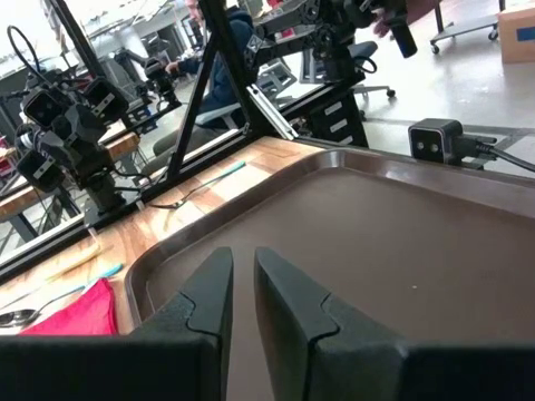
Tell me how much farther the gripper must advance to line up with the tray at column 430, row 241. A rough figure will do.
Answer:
0.19 m
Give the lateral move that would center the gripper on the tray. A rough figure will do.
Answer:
right by 0.18 m
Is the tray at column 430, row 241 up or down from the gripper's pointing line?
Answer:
down
